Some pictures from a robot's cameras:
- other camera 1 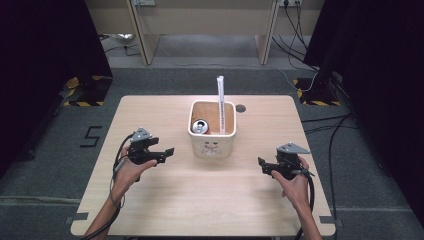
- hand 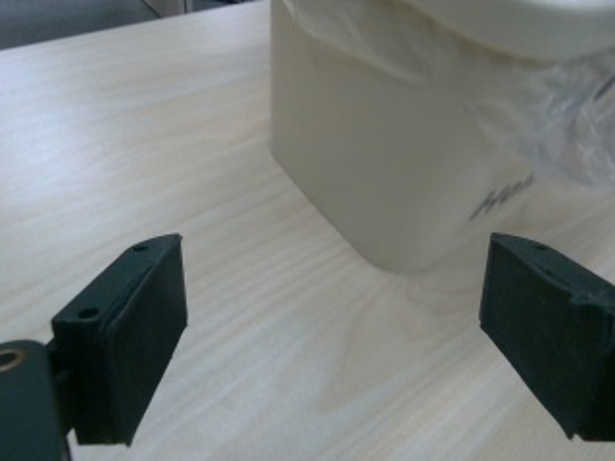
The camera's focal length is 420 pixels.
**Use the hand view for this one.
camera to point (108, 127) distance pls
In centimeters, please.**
27.9 cm

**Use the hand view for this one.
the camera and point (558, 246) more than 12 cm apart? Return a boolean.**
true

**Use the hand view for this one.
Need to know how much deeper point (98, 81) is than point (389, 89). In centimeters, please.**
14.6 cm

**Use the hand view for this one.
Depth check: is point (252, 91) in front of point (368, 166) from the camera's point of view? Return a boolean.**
false

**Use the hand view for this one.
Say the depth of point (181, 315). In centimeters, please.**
9.7 cm

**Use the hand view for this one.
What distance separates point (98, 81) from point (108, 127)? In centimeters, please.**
5.7 cm

